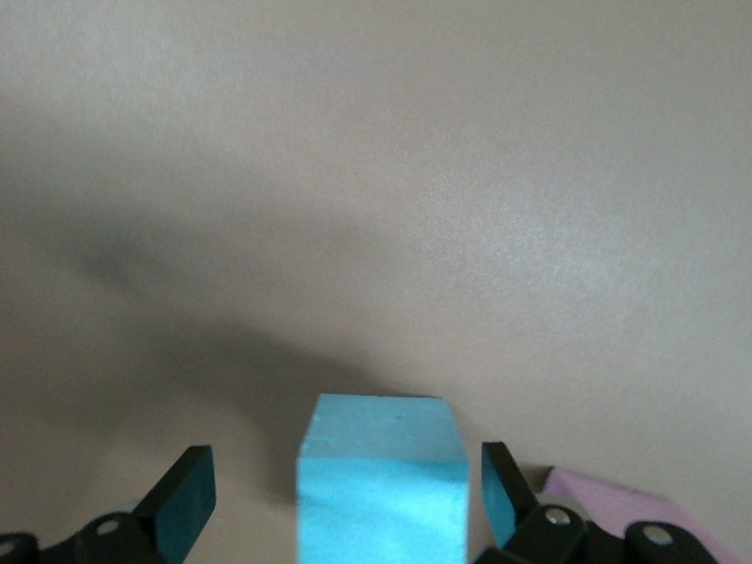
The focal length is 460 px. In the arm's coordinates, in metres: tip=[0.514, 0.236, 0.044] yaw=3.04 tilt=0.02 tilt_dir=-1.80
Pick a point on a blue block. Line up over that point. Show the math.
Blue block: at (382, 461)
Where the gripper would land: (348, 449)
Error right in the picture: about 0.012 m
Error up in the picture: about -0.001 m
Picture right, in the arm's axes = (cos(yaw), sin(yaw)) = (cos(3.04), sin(3.04)) = (-0.995, 0.101)
Picture up, in the arm's axes = (-sin(yaw), cos(yaw)) = (-0.101, -0.995)
Move = error right * picture right + error up * picture up = 0.012 * (-0.995, 0.101) + (-0.001) * (-0.101, -0.995) = (-0.012, 0.002) m
New position = tip + move = (0.514, 0.236) + (-0.012, 0.002) = (0.502, 0.238) m
Distance to move = sqrt((-0.012)^2 + 0.002^2) = 0.012 m
Lined up before moving (within 0.02 m)? 0.012 < 0.02, so yes
